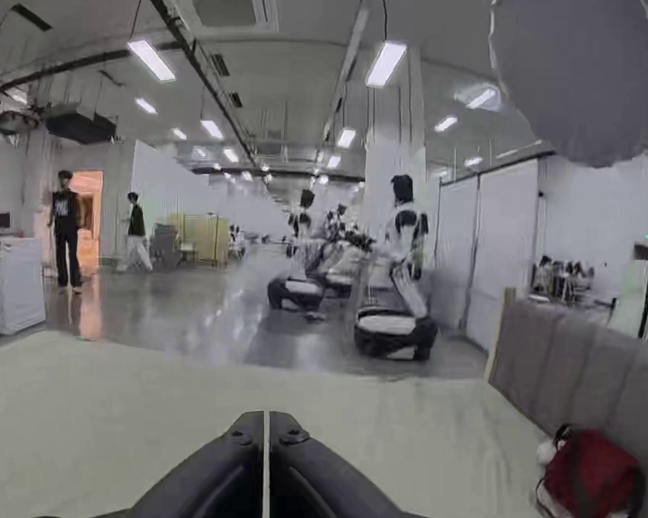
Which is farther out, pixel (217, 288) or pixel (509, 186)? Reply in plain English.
Between pixel (217, 288) and pixel (509, 186), the object deeper in the scene is pixel (217, 288).
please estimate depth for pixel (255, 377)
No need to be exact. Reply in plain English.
Pixel (255, 377) lies at roughly 3 feet from the camera.
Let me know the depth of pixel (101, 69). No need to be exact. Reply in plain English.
Pixel (101, 69) lies at roughly 19 feet from the camera.
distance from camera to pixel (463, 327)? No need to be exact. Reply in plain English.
The distance from the camera to pixel (463, 327) is 11 feet.
